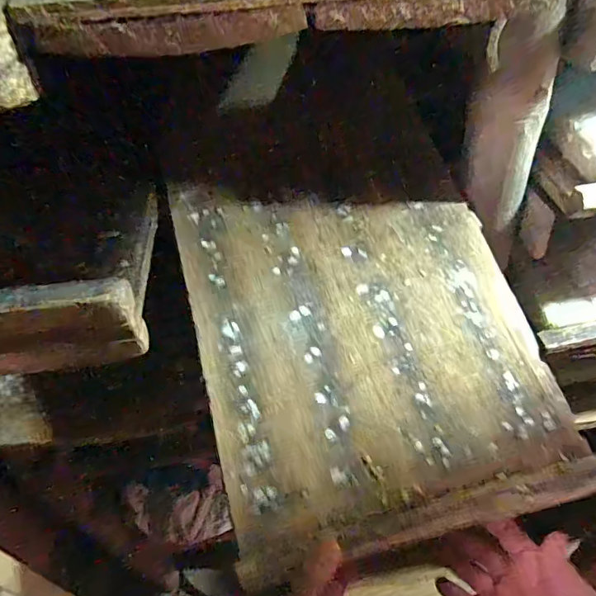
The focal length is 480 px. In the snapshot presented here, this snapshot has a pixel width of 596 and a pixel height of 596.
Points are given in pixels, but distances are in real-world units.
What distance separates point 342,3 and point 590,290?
0.499 metres

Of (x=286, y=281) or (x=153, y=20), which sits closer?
(x=153, y=20)

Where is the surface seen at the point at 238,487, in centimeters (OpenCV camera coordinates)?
(-4.9, 16.0, 39.1)

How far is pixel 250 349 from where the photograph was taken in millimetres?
459

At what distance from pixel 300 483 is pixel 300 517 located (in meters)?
0.028

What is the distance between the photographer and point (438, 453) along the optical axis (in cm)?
39.9

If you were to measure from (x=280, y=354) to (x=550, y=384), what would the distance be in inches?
10.01

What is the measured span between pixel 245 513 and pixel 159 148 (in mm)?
411

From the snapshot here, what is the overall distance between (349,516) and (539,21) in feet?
1.430

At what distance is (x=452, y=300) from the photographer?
47.6cm

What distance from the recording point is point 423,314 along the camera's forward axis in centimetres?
47.0

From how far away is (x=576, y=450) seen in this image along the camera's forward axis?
15.38 inches

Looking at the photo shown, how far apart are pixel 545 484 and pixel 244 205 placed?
409 mm

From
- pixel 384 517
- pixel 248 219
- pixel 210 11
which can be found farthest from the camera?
pixel 248 219

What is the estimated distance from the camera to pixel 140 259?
19.02 inches

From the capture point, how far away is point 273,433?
41.5 cm

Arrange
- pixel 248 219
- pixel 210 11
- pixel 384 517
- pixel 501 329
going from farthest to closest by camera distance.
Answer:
1. pixel 248 219
2. pixel 501 329
3. pixel 384 517
4. pixel 210 11

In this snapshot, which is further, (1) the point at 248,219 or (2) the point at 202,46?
(1) the point at 248,219

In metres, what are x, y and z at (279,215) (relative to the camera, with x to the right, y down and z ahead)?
(-0.019, -0.088, 0.541)

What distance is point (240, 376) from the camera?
44.4 centimetres

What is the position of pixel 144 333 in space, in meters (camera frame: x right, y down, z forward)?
(-0.138, 0.034, 0.441)

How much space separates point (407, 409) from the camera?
421mm

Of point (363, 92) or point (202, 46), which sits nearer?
point (202, 46)
